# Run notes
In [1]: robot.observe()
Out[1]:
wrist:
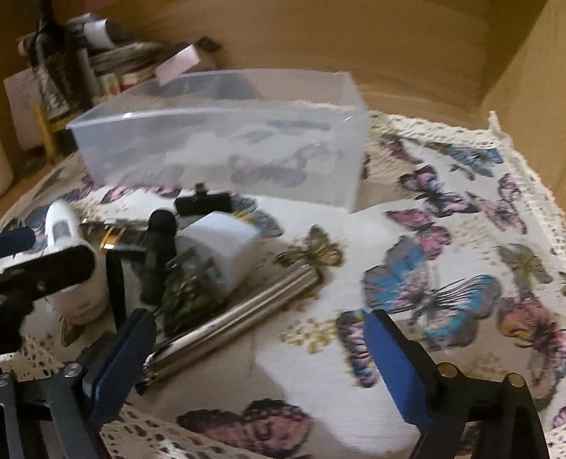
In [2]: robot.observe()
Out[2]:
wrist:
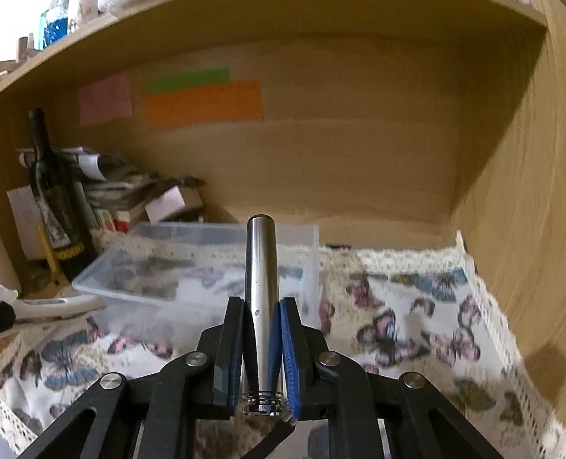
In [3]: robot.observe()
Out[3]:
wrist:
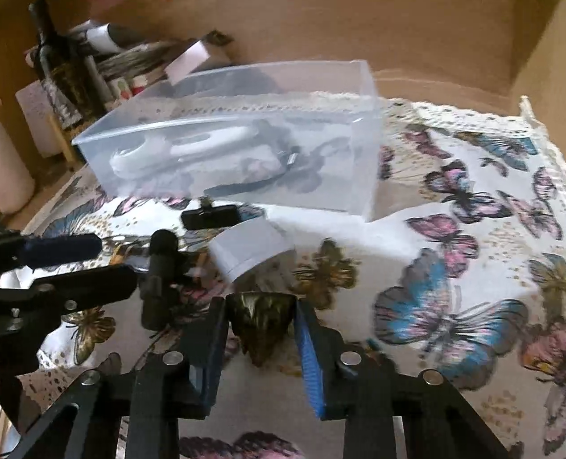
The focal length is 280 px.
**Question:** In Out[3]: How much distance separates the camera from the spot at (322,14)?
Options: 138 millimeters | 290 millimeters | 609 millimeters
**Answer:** 290 millimeters

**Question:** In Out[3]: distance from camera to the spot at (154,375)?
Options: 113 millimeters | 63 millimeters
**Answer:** 63 millimeters

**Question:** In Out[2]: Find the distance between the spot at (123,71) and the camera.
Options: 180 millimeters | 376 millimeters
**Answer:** 376 millimeters

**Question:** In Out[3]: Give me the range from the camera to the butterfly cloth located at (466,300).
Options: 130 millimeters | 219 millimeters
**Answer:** 130 millimeters

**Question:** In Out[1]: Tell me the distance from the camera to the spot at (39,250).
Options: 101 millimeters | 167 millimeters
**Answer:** 167 millimeters

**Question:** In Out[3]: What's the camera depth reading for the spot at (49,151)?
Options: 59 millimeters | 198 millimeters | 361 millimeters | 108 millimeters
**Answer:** 361 millimeters

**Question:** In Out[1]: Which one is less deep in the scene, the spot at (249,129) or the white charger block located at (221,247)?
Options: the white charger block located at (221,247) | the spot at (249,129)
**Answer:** the white charger block located at (221,247)

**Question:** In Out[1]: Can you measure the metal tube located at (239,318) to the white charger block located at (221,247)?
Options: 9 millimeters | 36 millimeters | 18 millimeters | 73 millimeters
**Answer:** 36 millimeters

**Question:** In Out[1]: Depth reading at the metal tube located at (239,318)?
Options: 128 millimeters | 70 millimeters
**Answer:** 128 millimeters

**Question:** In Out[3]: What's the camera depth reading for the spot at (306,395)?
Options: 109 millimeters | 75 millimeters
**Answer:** 109 millimeters

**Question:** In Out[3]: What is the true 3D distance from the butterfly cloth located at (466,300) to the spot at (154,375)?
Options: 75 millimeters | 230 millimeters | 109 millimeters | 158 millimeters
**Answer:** 158 millimeters

